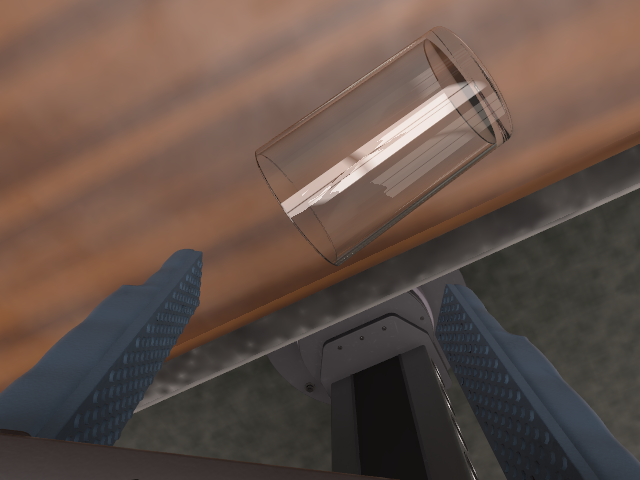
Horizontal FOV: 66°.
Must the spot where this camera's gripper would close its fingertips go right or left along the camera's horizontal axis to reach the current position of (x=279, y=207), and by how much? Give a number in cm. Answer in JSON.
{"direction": "left", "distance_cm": 2.2}

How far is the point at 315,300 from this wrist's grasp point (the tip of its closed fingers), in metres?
0.166

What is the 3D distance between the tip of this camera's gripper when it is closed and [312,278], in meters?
0.075

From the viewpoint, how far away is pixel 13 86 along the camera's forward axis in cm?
24.7

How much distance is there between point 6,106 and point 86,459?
240 millimetres

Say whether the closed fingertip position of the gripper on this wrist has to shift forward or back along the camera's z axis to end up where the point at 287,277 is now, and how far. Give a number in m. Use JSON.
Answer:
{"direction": "forward", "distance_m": 0.073}

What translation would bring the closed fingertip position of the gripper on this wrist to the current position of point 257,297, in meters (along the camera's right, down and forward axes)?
(-0.037, 0.011, 0.078)

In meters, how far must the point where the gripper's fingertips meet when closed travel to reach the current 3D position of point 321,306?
0.168

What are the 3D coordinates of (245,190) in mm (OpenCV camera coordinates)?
(-40, -26, 262)

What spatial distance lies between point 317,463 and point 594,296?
2.636 ft

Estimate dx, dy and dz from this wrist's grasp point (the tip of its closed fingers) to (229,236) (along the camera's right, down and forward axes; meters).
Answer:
(-0.050, -0.025, 0.064)

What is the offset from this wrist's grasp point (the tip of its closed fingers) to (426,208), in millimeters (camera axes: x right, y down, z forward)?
(56, -39, 57)

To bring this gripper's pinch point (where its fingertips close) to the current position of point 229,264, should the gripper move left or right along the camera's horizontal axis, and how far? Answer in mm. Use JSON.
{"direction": "left", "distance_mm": 51}

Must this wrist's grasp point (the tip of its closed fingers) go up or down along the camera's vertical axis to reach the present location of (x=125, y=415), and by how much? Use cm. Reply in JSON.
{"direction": "down", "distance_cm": 2.2}

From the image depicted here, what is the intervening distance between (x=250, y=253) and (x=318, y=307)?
11.5 centimetres

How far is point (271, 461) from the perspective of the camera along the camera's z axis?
130.3 centimetres

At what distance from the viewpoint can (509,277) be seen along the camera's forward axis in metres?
1.119

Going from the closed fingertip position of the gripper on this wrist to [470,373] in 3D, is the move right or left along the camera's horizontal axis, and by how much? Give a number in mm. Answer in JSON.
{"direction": "right", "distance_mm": 49}

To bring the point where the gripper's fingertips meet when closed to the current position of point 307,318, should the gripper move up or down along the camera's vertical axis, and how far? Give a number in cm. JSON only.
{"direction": "down", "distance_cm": 3.7}

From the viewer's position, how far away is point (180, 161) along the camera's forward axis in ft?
0.845
